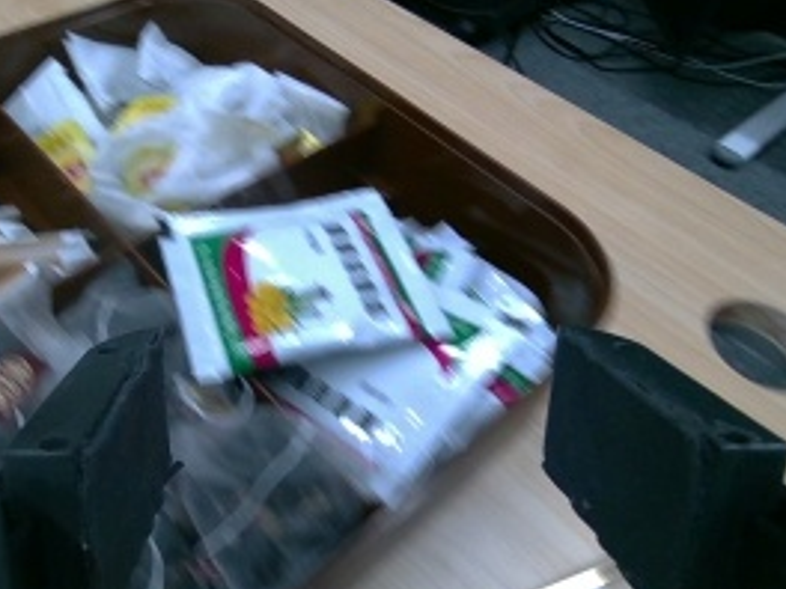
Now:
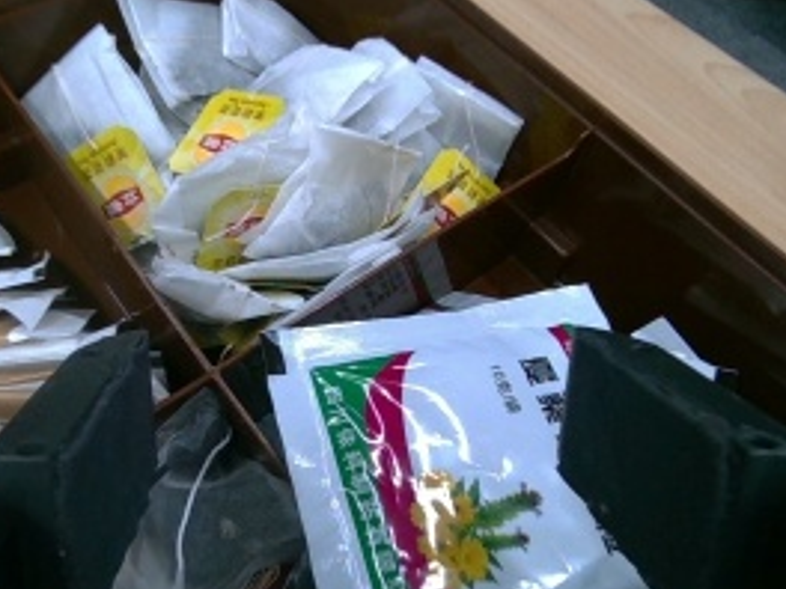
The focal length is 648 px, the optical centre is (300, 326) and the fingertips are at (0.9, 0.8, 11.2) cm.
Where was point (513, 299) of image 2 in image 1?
[323, 196]
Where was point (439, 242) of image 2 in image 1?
[287, 175]
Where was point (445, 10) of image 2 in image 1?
[300, 48]
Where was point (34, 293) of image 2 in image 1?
[9, 221]
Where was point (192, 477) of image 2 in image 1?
[112, 296]
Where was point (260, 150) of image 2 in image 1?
[160, 123]
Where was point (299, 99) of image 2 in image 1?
[190, 98]
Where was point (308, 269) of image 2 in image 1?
[193, 192]
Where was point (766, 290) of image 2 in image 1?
[512, 201]
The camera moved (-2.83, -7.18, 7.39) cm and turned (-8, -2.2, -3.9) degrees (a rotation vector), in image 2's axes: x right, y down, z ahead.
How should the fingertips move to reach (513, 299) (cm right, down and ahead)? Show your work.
In image 1: (323, 196)
Lens distortion: small
With the camera's turn undone = (323, 196) rotated by (8, 2.2, 3.9) degrees = (362, 101)
Disparity in y = 101 − 299 = -198 px
Pixels from centre = 101 − 326 = -225 px
Depth = (focal length × move down − pixels from centre × move ahead) / disparity = (648 × (-7.18) − (-225) × 7.39) / (-198) = (-4652.64 − (-1662.75)) / (-198) = -2989.89 / (-198) = 15.1 cm
Right of the camera = (x − centre x) × depth / focal length = (513 − 300) × 15.1 / 648 = 5.0 cm
Down from the camera = (y − centre y) × depth / focal length = (299 − 326) × 15.1 / 648 = -0.6 cm
Offset = (right, down, depth) − fingertips = (5.0, -0.6, 15.1) − (0.9, 0.8, 11.2) = (4.1, -1.4, 3.9) cm
Between the fingers? no
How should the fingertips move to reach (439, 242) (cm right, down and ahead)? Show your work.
In image 1: (287, 175)
Lens distortion: small
With the camera's turn undone = (287, 175) rotated by (8, 2.2, 3.9) degrees = (326, 76)
Disparity in y = 76 − 242 = -166 px
Pixels from centre = 76 − 326 = -250 px
Depth = (focal length × move down − pixels from centre × move ahead) / disparity = (648 × (-7.18) − (-250) × 7.39) / (-166) = (-4652.64 − (-1847.5)) / (-166) = -2805.14 / (-166) = 16.9 cm
Right of the camera = (x − centre x) × depth / focal length = (439 − 300) × 16.9 / 648 = 3.6 cm
Down from the camera = (y − centre y) × depth / focal length = (242 − 326) × 16.9 / 648 = -2.2 cm
Offset = (right, down, depth) − fingertips = (3.6, -2.2, 16.9) − (0.9, 0.8, 11.2) = (2.7, -3.0, 5.7) cm
Between the fingers? no
